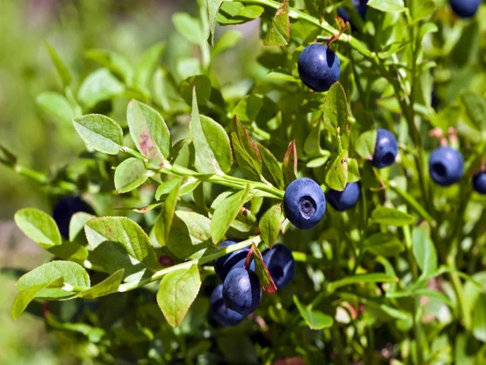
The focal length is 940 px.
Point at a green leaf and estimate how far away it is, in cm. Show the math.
Position in the image: (209, 143)
Edge pixels: (192, 89), (220, 173)
Size in the image = √((220 - 192)² + (173 - 89)²) = 89 px
Actual size ≈ 1.5 cm
Depth = focal length · actual size / size in the image = 940 · 1.5 / 89 = 15.8 cm
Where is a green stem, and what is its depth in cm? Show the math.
Position in the image: (188, 264)
Edge pixels: (118, 290), (260, 238)
Size in the image = √((260 - 118)² + (290 - 238)²) = 151 px
Actual size ≈ 2.6 cm
Depth = focal length · actual size / size in the image = 940 · 2.6 / 151 = 16.2 cm
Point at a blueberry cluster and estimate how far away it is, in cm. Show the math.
Position in the image: (246, 281)
Edge pixels: (211, 311), (287, 248)
Size in the image = √((287 - 211)² + (311 - 248)²) = 99 px
Actual size ≈ 1.7 cm
Depth = focal length · actual size / size in the image = 940 · 1.7 / 99 = 16.1 cm
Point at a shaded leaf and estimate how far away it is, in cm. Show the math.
Position in the image: (178, 293)
Edge pixels: (167, 321), (193, 264)
Size in the image = √((193 - 167)² + (321 - 264)²) = 63 px
Actual size ≈ 1.0 cm
Depth = focal length · actual size / size in the image = 940 · 1.0 / 63 = 14.9 cm
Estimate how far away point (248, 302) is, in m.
0.158
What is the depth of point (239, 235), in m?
0.166
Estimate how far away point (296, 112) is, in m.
0.184
